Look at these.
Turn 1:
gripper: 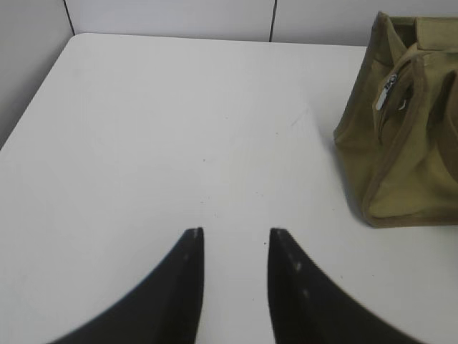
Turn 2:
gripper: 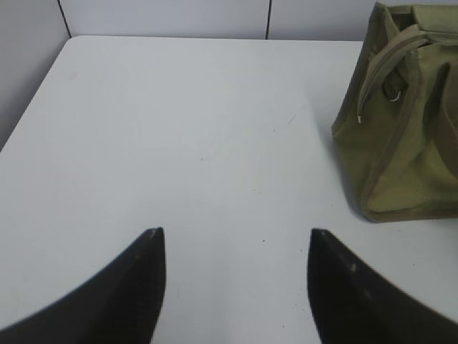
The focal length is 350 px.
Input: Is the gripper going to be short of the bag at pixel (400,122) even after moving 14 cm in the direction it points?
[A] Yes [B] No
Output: [A]
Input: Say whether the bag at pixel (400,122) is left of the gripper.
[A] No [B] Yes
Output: [A]
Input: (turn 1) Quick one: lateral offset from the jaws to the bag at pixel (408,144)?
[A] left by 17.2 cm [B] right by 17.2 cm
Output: [B]
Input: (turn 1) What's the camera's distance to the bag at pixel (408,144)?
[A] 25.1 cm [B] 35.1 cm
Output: [B]
